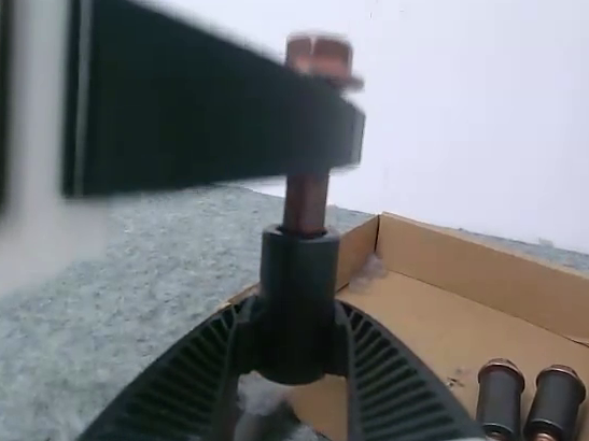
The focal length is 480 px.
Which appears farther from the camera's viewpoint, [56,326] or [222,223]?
[222,223]

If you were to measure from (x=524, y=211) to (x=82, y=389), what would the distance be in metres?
0.365

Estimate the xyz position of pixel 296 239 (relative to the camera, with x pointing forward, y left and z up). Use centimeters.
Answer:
(11.3, -0.1, -0.4)

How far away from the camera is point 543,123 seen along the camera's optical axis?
39.1cm

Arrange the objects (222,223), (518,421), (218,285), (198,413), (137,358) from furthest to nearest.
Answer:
(222,223) > (218,285) > (137,358) > (518,421) > (198,413)

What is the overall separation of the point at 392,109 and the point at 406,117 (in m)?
0.015

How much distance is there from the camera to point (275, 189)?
51.9 centimetres

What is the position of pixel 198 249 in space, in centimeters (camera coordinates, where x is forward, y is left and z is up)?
(39.0, 7.6, -2.2)

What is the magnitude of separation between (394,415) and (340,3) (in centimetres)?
41.4

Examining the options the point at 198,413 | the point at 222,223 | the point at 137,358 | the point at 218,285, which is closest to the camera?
the point at 198,413

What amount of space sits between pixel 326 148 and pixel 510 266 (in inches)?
9.14

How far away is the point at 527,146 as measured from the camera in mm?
402

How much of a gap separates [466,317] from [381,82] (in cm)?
23.5

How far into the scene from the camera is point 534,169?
40.6cm

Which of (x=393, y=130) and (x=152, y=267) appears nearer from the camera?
(x=152, y=267)

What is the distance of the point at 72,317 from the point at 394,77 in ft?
1.040

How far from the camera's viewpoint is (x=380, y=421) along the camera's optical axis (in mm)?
84

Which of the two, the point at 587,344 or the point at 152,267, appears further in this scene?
the point at 152,267

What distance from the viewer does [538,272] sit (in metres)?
0.282

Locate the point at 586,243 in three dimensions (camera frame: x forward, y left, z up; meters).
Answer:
(0.407, -0.252, -0.020)

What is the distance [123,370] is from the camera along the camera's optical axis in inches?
9.82

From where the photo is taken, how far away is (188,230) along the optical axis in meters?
0.422

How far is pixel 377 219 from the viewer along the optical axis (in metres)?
0.348
